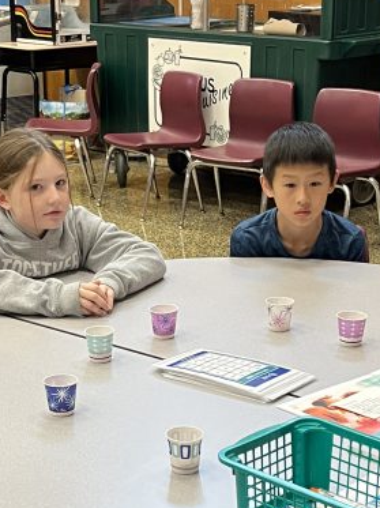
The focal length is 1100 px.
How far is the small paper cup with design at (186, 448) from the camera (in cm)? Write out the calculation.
Opposite edges: (184, 426), (184, 475)
Real span ≈ 8.2 cm
Span in pixels = 475 − 426 = 49 px
Depth = focal length × real span / span in pixels = 1100 × 8.2 / 49 = 184.1 cm
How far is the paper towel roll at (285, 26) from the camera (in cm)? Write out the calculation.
Opposite edges: (261, 26), (303, 28)
Real span ≈ 25.8 cm
Span in pixels = √((303 − 261)² + (28 − 26)²) = 42 px
Depth = focal length × real span / span in pixels = 1100 × 25.8 / 42 = 675.7 cm
